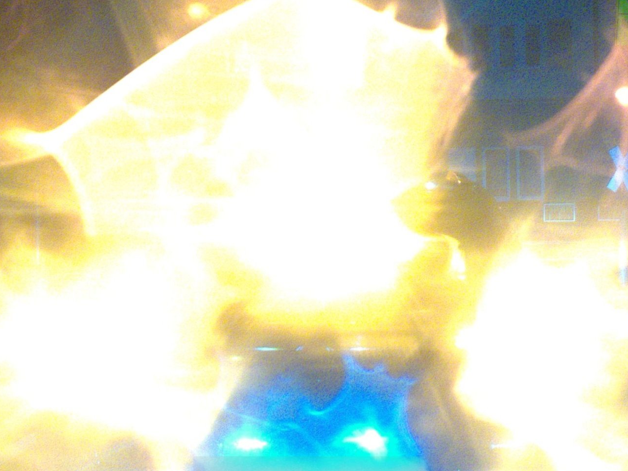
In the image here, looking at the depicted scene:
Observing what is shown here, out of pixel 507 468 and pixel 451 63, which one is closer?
pixel 507 468

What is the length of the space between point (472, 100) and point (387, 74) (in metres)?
2.66

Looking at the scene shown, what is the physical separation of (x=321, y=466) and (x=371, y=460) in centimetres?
15

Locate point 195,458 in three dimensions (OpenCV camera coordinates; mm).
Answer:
(-346, 646, 4914)

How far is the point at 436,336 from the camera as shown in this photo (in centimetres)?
491

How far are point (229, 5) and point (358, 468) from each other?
1825 inches

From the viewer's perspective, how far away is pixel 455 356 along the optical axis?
496 centimetres

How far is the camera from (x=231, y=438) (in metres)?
4.89

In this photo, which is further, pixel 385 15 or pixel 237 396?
pixel 385 15

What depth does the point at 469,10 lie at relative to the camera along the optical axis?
48.9 m

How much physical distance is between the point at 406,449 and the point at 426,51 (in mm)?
44855

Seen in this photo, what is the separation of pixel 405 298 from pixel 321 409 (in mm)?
405

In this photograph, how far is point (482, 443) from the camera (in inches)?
193

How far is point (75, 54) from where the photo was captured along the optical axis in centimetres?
7207

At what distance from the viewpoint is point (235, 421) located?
491 cm

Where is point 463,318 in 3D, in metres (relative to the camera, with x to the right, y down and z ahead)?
(0.44, 0.24, 4.94)

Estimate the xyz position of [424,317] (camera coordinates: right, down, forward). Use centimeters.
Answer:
(32, 24, 489)

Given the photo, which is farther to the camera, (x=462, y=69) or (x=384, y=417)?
(x=462, y=69)

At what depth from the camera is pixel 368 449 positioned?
4.88 metres

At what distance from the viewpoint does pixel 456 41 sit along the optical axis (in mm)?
49062

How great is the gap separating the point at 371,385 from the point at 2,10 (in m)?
69.2
